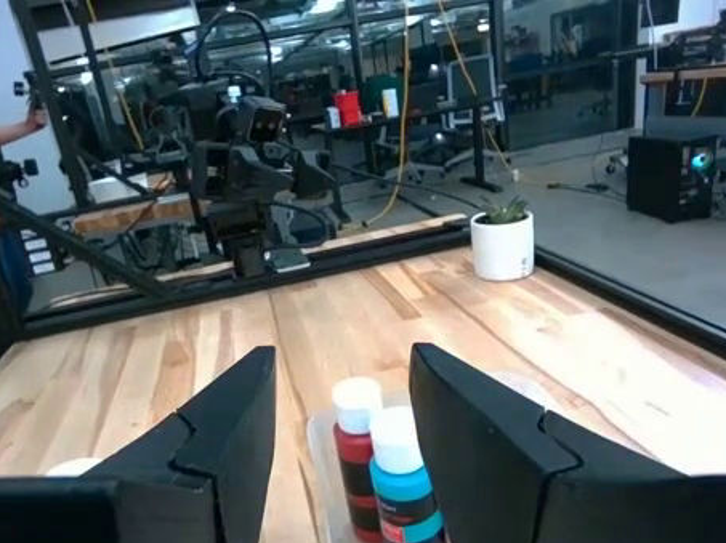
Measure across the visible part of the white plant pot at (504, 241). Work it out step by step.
Real size ≈ 7.2 cm
Edges: (474, 247), (533, 245)
Apparent size = √((533 - 474)² + (247 - 245)²) = 59 px
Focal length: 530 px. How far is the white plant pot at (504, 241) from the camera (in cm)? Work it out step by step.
Depth = focal length × real size / apparent size = 530 × 7.2 / 59 = 64.7 cm
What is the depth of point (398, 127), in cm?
451.6
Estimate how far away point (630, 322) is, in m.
0.518
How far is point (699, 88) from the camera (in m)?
3.276
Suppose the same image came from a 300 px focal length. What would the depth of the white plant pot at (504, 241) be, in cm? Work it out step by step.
Depth = focal length × real size / apparent size = 300 × 7.2 / 59 = 36.6 cm
